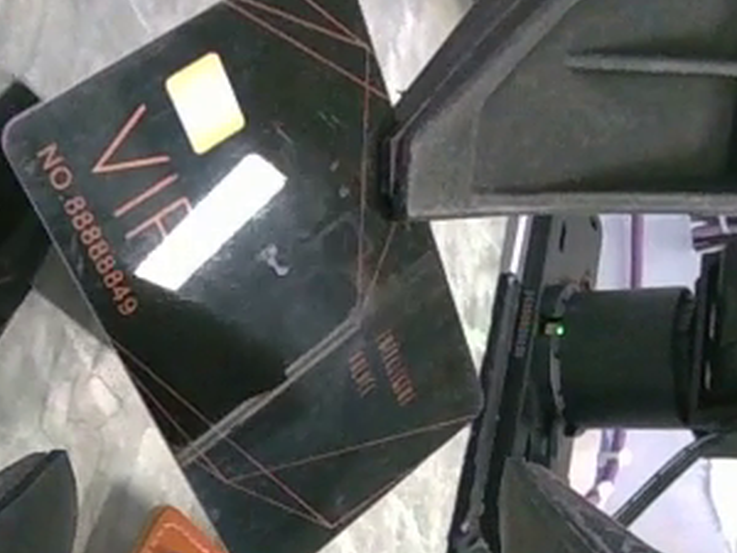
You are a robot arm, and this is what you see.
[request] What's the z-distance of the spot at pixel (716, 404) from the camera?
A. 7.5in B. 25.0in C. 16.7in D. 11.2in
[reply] C. 16.7in
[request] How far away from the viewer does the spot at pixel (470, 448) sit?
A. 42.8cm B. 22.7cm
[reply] A. 42.8cm
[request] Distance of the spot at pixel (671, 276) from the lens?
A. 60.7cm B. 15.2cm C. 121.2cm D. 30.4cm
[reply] A. 60.7cm
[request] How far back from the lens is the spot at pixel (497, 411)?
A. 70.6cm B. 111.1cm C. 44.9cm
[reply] C. 44.9cm
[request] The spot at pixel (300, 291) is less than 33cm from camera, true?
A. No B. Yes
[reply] B. Yes
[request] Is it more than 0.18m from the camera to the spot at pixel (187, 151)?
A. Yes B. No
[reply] B. No
